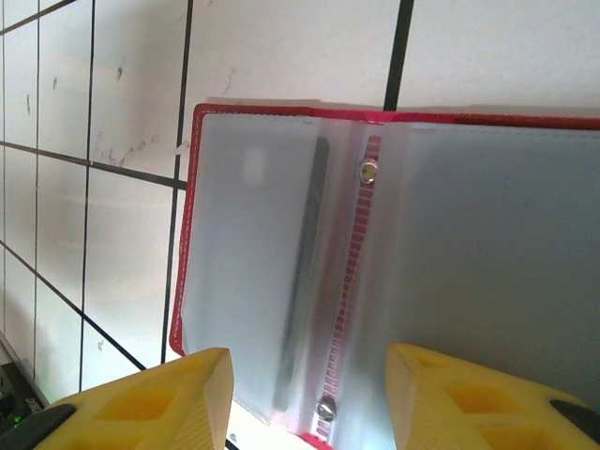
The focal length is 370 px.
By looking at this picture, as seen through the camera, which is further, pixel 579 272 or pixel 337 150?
pixel 337 150

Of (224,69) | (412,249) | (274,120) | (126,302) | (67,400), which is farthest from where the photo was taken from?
(126,302)

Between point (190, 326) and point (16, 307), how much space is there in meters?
0.306

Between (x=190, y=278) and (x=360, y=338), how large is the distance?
7.7 cm

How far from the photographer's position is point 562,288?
2.90 inches

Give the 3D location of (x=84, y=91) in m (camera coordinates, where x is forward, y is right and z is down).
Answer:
(0.226, -0.133, -0.085)

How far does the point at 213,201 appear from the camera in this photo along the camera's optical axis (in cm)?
13.5

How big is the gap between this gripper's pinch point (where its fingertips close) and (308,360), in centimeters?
2.0

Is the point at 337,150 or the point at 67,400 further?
the point at 337,150

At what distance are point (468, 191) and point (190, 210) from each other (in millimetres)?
107

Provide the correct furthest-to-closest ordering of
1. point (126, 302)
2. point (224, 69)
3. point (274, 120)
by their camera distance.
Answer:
point (126, 302), point (224, 69), point (274, 120)

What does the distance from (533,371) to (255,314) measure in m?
0.078

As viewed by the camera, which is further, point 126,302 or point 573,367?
point 126,302

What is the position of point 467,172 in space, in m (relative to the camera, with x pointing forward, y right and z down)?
(0.085, 0.039, -0.013)

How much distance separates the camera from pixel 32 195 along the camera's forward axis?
0.993 feet

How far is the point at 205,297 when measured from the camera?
14.0 centimetres

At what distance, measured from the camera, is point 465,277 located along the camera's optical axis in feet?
0.281

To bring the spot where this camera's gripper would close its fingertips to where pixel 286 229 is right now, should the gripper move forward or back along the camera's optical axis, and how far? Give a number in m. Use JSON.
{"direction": "forward", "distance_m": 0.020}

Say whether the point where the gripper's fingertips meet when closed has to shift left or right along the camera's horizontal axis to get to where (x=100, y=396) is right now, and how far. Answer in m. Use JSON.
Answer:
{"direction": "left", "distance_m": 0.039}

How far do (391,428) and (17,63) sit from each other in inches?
15.49

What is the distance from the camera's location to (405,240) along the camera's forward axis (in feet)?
0.306

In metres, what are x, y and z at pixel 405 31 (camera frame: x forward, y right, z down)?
(0.095, 0.027, -0.051)

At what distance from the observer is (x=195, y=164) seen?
14.6 cm

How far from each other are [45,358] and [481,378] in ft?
1.135

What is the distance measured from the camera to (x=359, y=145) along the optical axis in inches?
4.01

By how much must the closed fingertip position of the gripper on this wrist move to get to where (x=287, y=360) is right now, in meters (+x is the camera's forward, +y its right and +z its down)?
(0.022, -0.006, 0.007)

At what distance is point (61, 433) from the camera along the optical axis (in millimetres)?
57
